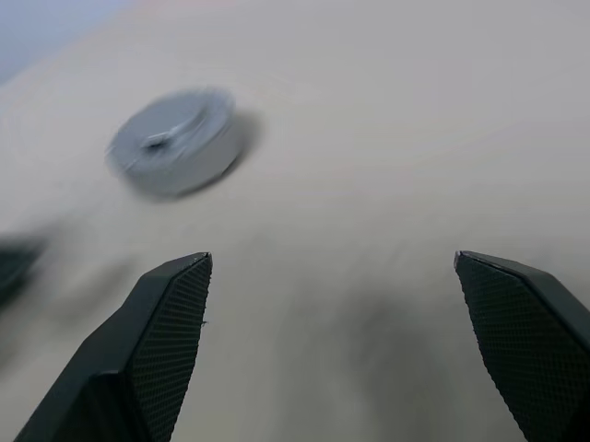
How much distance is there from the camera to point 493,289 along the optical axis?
84 mm

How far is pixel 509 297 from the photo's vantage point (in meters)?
0.08

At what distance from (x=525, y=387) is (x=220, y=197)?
0.625ft

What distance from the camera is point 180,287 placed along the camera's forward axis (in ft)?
0.26

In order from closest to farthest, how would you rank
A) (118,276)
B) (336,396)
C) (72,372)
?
1. (72,372)
2. (336,396)
3. (118,276)

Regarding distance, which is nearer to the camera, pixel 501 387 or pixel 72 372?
pixel 72 372

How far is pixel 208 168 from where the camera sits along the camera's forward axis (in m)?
0.23

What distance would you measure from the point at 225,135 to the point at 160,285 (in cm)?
16.5

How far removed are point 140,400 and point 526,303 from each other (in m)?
0.07

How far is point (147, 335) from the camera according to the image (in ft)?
0.20

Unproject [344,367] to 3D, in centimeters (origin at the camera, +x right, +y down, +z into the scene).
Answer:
(2.0, 5.5, 13.6)

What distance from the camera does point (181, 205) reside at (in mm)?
237

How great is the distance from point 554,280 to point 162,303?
0.260ft

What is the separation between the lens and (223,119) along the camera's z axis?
0.716ft

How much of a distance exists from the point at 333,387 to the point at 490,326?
68mm

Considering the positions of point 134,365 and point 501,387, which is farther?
point 501,387

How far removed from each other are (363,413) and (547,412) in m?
0.07

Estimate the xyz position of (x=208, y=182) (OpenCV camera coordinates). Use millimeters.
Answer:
(-56, -26, 246)

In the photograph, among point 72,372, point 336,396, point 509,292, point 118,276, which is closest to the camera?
point 72,372

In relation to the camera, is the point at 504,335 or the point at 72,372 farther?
the point at 504,335

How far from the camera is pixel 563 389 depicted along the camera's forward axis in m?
0.06

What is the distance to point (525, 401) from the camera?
72 millimetres

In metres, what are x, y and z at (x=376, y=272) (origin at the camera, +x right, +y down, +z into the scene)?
(0.037, 0.022, 0.158)
